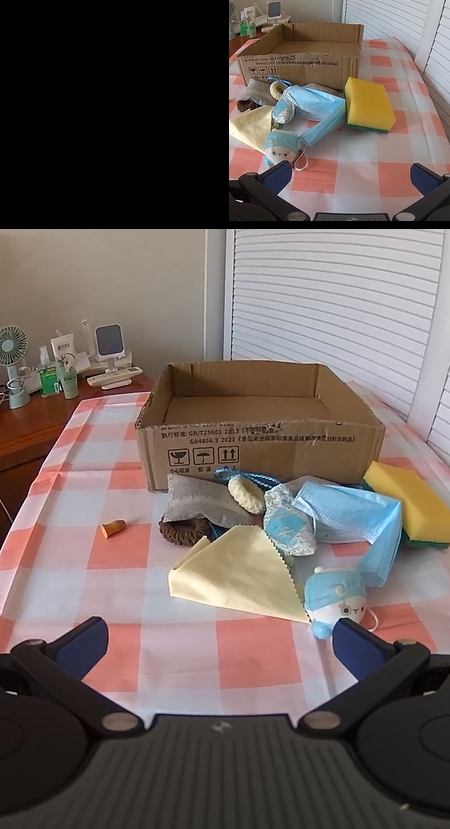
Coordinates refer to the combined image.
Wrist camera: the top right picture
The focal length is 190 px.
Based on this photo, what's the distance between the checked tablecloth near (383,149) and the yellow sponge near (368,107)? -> 6.5 cm
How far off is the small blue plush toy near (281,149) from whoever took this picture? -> 21.4 cm
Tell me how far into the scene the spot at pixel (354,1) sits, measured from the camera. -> 86.5 cm
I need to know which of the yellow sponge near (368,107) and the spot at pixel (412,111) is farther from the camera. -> the spot at pixel (412,111)
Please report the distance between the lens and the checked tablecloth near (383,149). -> 26.0 cm
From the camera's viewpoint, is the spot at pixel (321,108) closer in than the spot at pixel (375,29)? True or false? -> true
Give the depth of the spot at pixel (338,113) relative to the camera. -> 25.9 cm
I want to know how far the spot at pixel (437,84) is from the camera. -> 43.6 cm
